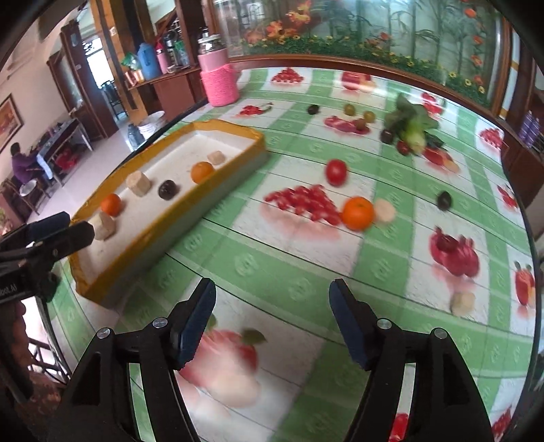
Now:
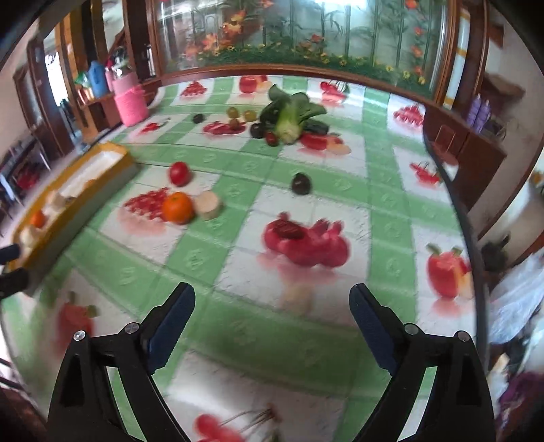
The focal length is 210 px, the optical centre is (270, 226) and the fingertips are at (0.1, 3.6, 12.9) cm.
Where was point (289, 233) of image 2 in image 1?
[447, 247]
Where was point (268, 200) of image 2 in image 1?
[422, 213]
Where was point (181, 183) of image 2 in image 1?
[338, 183]
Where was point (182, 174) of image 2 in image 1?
[342, 174]
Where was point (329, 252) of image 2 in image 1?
[469, 265]
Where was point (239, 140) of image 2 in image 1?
[371, 143]
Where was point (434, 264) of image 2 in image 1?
[518, 277]
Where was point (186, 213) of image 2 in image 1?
[370, 221]
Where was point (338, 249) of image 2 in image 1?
[473, 262]
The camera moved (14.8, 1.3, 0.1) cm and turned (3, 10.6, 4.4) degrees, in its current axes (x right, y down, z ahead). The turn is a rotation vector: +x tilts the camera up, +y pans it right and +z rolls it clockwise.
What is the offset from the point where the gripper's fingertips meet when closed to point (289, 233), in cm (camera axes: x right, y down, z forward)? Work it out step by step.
Match in image 1: (447, 247)
Lens distortion: too large to triangulate
Depth ≈ 19.9 cm
Right of the camera = (x − centre x) × depth / focal length = (289 − 270) × 19.9 / 210 = 1.8 cm
Down from the camera = (y − centre y) × depth / focal length = (233 − 226) × 19.9 / 210 = 0.7 cm
From the fingertips = (right, down, depth) − fingertips = (1.8, 0.7, 19.9) − (0.1, 3.6, 12.9) = (1.7, -2.9, 7.0) cm
Would closing now pinch that exact spot? no
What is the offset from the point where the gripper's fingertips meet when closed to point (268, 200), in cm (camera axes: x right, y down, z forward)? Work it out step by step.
Match in image 1: (422, 213)
Lens distortion: too large to triangulate
Depth ≈ 23.7 cm
Right of the camera = (x − centre x) × depth / focal length = (268 − 270) × 23.7 / 210 = -0.2 cm
Down from the camera = (y − centre y) × depth / focal length = (200 − 226) × 23.7 / 210 = -2.9 cm
From the fingertips = (right, down, depth) − fingertips = (-0.2, -2.9, 23.7) − (0.1, 3.6, 12.9) = (-0.3, -6.5, 10.8) cm
Would closing now pinch that exact spot? no
